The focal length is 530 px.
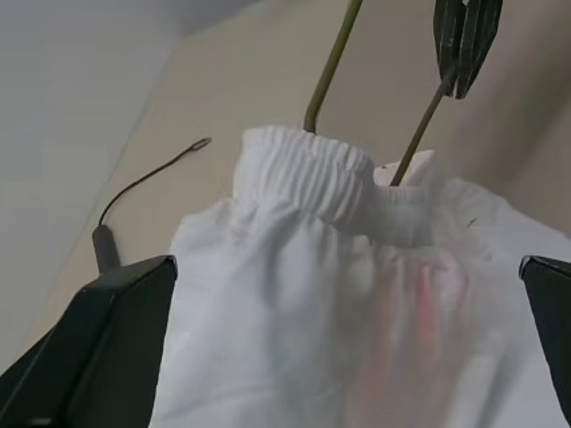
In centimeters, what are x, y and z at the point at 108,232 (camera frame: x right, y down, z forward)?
(-23.9, 2.5, 71.8)

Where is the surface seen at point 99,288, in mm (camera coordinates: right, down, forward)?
(-27, 11, 78)

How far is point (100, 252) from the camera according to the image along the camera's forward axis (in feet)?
2.244

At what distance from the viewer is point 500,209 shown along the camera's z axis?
36.6 cm

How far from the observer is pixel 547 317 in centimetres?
9.4

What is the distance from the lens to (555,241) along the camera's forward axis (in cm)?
32.8

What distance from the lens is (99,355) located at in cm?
6.6

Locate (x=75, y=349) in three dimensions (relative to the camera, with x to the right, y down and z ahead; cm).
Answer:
(-2.6, 1.7, 6.6)

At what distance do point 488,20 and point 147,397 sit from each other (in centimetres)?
28.8

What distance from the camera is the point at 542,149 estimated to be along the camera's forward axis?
0.387 metres

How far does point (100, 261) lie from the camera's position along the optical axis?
0.669 m

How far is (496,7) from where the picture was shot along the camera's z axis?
0.296 meters

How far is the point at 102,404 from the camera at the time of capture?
0.218 feet
